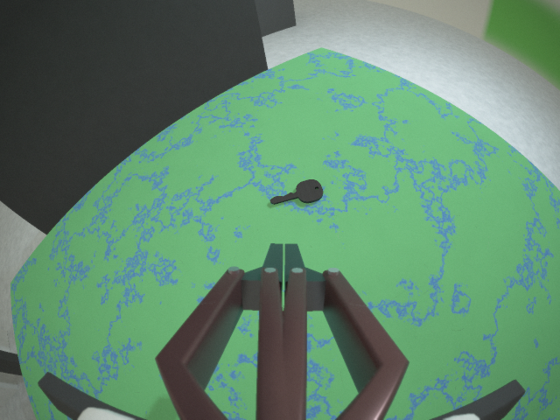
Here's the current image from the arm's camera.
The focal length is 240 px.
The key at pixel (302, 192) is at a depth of 248mm.
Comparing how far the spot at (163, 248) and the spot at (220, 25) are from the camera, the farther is the spot at (220, 25).
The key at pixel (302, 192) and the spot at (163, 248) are 164mm apart.
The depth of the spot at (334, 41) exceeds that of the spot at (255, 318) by 1671mm.
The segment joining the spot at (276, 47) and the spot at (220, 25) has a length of 1753mm.
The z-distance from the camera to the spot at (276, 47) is 1893mm.
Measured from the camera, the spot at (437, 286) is 179mm away.
